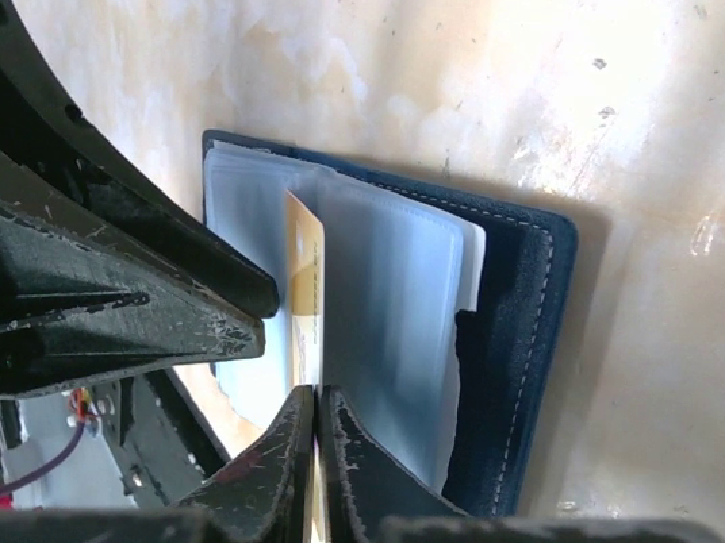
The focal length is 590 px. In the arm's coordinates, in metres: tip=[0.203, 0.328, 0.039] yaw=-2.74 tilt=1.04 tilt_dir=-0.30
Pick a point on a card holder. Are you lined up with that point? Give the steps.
Card holder: pixel (505, 332)
Going straight down, the gripper lands at: (392, 374)
Gap right in the picture ≈ 0.038 m
Gap up in the picture ≈ 0.022 m
Picture right, in the arm's axes = (cos(yaw), sin(yaw)) = (cos(-2.74), sin(-2.74)) = (-0.920, -0.391)
Picture up, in the arm's axes = (-sin(yaw), cos(yaw)) = (0.391, -0.920)
Move = gap right * picture right + gap up * picture up = 0.038 * (-0.920, -0.391) + 0.022 * (0.391, -0.920) = (-0.026, -0.035) m
Target = tip + move = (0.203, 0.328) + (-0.026, -0.035) = (0.177, 0.293) m
Distance to move = sqrt((-0.026)^2 + (-0.035)^2) = 0.044 m
Lined up (within 0.02 m)? 0.044 >= 0.02, so no
